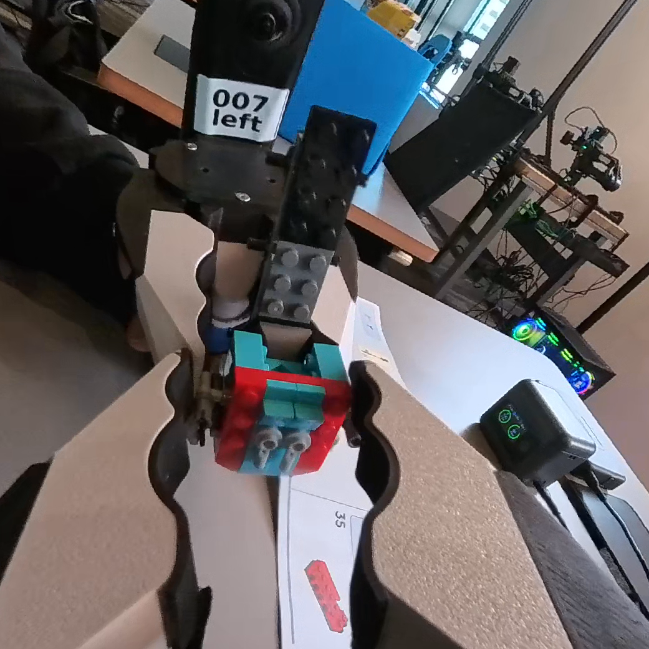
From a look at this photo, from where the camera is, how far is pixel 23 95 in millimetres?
288

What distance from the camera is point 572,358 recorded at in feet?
8.02

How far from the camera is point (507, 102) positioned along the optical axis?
148.3cm

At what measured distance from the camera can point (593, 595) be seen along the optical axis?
0.07 m

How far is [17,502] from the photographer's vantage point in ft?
0.25

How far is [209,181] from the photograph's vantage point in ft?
0.73

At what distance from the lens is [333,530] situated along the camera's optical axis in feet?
0.86

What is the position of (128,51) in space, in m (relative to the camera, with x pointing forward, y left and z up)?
(1.051, 0.388, 0.511)

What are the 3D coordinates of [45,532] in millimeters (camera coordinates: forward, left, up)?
(70, 44, -33)

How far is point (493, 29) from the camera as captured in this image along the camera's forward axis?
5.52 metres

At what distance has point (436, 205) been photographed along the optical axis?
4.70 m

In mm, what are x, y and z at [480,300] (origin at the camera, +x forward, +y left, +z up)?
(3126, -900, 93)
